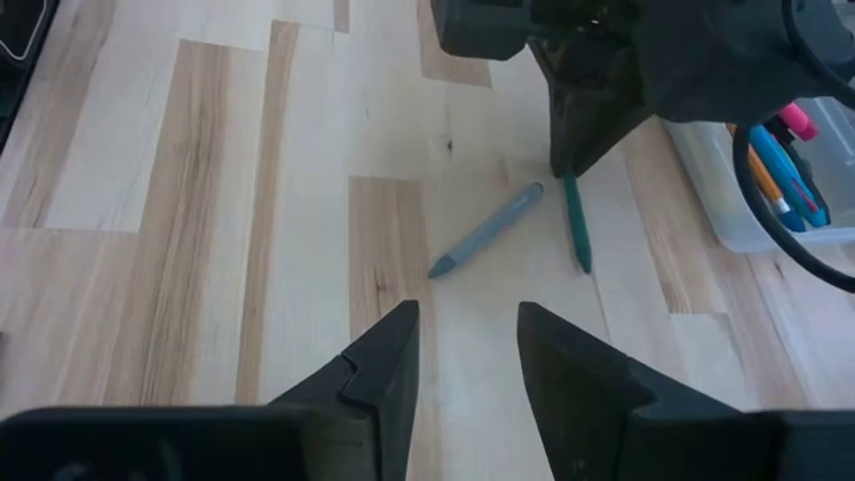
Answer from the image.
In the tool frame, what's the up-or-down component of the offset to the pink pen seen at (796, 115) from the tool axis in metres?
=> 0.033 metres up
left shift needed to align gripper with the pink pen seen at (796, 115)?
=> nope
